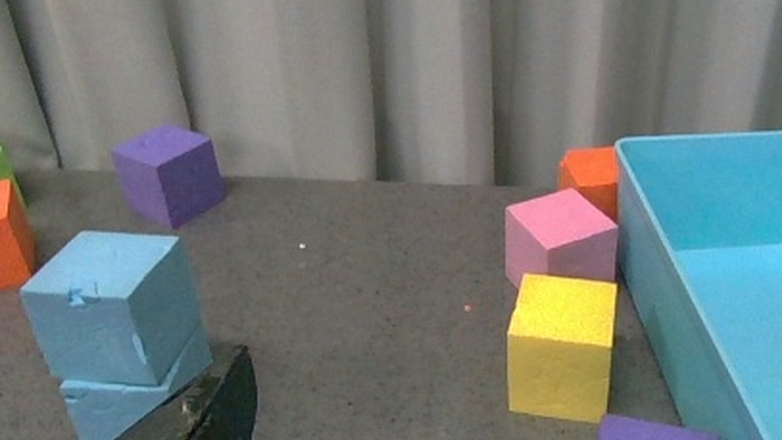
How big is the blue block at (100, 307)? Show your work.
Physical size ≈ 8.7 cm
Edges: (23, 302), (199, 314)
Size in the image = sqrt((199 - 23)^2 + (314 - 302)^2) = 176 px
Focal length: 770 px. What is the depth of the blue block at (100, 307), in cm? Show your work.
Distance = focal length * physical size / size in the image = 770 * 8.7 / 176 = 38.1 cm
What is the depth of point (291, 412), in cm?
46.2
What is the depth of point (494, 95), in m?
0.698
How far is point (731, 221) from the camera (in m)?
0.598
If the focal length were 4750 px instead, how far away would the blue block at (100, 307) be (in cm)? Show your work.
Distance = focal length * physical size / size in the image = 4750 * 8.7 / 176 = 234.8 cm
